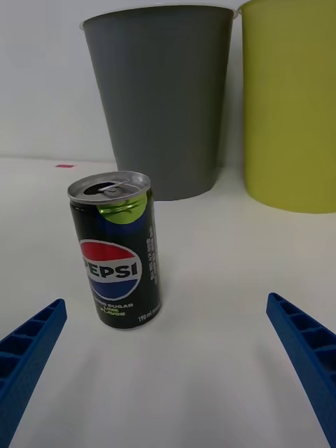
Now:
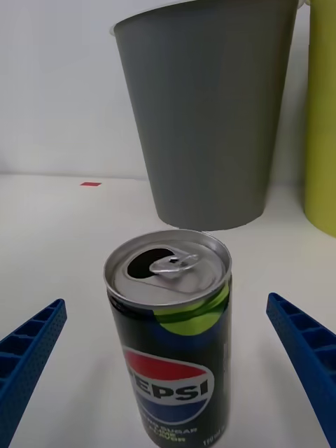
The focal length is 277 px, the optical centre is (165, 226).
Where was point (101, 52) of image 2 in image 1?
[74, 44]
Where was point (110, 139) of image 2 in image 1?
[82, 125]
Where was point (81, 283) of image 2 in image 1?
[54, 238]
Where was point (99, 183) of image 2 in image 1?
[72, 165]
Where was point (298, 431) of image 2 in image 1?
[206, 314]
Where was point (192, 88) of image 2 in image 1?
[147, 78]
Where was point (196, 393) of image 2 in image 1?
[128, 272]
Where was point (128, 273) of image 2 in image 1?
[84, 193]
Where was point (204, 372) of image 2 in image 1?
[133, 256]
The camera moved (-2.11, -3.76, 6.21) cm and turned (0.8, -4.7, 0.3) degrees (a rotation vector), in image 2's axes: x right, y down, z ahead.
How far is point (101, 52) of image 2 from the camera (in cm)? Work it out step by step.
Same point in image 1: (74, 44)
Lens distortion: too large to triangulate
Depth by eye: about 47.3 cm
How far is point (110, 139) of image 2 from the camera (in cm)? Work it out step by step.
Same point in image 1: (82, 125)
Lens distortion: small
Without the rotation = (82, 125) rotated by (-0.8, 4.7, -0.3) degrees = (106, 132)
Shift in y = 132 - 139 = -7 px, too small to triangulate
Depth by eye: about 55.2 cm
